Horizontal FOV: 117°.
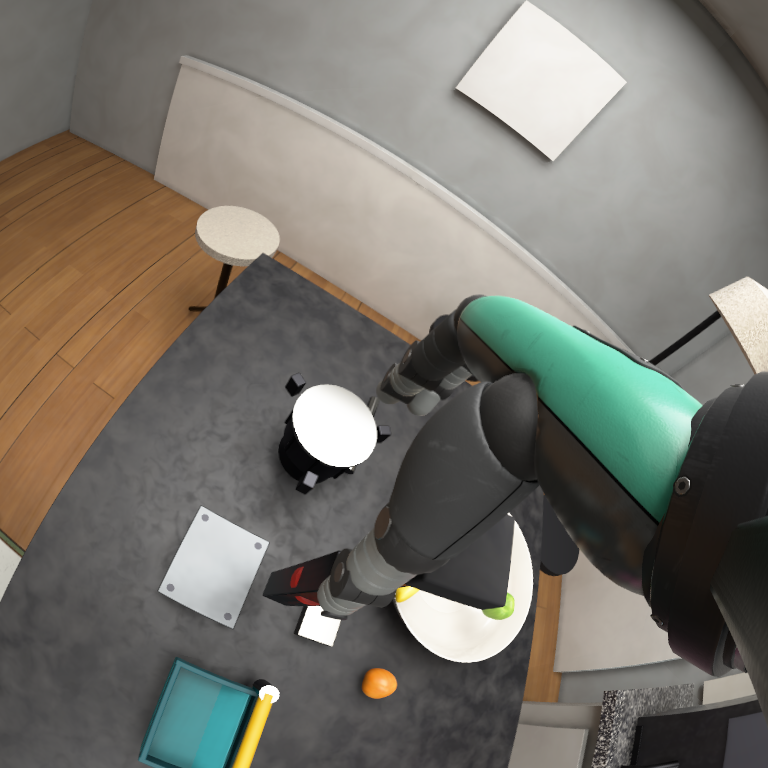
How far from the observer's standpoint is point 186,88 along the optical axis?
1584 millimetres

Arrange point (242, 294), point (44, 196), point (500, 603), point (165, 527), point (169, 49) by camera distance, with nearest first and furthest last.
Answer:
point (500, 603), point (165, 527), point (242, 294), point (169, 49), point (44, 196)

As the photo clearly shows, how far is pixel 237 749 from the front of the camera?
29.1 cm

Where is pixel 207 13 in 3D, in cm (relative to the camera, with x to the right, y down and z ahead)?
(-101.9, -213.8, 124.6)

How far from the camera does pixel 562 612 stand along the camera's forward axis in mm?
1906

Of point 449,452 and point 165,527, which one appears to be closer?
point 449,452

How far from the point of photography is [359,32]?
130.5cm

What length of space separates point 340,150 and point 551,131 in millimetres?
1106

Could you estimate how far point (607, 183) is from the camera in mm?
1545

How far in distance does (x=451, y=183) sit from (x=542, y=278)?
75.4 cm

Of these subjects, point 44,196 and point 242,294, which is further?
point 44,196

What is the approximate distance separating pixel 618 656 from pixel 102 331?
311.4 cm

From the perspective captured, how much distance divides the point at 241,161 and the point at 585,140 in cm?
194.9

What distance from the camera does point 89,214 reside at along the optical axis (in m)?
1.674

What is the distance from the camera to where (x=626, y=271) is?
1846 millimetres

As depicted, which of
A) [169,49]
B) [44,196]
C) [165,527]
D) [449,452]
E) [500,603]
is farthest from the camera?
[44,196]

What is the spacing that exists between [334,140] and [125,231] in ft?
4.414

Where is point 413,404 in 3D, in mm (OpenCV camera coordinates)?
(20, 14, 258)

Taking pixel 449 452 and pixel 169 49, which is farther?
pixel 169 49

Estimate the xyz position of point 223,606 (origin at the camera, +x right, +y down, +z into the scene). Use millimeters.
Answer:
(-226, 313, 435)

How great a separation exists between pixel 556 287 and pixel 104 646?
237.9 centimetres

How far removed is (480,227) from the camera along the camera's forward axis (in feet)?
6.231

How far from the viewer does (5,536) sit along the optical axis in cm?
74.8
